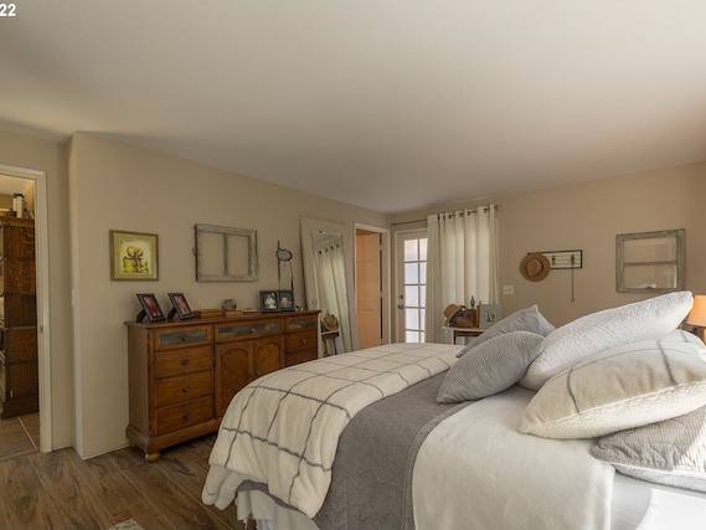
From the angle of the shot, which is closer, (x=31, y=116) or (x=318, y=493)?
(x=318, y=493)

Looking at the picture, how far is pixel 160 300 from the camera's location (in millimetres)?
2973

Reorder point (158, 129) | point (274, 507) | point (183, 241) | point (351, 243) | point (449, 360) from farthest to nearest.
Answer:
point (351, 243), point (183, 241), point (158, 129), point (449, 360), point (274, 507)

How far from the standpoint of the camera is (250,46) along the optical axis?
1637 millimetres

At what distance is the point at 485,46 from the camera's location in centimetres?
164

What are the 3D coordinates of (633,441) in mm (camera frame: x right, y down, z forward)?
(723, 454, 913)

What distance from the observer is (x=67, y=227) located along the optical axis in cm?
275

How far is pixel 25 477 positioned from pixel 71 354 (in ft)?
2.64

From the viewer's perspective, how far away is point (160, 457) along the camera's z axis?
8.30 ft

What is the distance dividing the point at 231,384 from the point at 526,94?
2926 mm

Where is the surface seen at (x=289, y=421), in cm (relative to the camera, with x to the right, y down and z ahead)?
(-25, 62, 141)

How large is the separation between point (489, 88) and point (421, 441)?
186cm

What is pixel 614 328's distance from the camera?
50.5 inches

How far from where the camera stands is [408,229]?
5.30m

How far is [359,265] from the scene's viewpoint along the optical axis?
19.3 ft

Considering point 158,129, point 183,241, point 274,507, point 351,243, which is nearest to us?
point 274,507

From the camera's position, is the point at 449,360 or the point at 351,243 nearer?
the point at 449,360

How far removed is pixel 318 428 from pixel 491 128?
226 cm

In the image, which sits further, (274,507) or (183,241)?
(183,241)

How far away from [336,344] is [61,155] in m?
3.21

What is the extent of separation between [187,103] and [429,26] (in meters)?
1.47

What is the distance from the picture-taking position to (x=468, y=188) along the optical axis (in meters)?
4.07

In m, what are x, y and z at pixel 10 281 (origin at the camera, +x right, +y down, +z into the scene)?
(-3.22, 0.15, 3.41)
